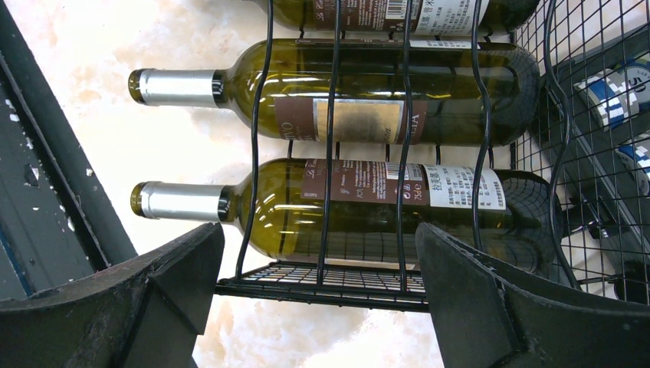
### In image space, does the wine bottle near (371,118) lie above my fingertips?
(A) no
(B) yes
B

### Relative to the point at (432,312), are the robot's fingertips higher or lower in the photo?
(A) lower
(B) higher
B

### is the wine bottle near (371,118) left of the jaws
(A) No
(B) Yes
A

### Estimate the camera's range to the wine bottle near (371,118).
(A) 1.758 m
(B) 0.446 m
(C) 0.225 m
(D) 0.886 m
C

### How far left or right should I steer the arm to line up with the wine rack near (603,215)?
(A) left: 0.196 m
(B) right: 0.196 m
B

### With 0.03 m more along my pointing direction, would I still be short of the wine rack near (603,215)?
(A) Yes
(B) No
A

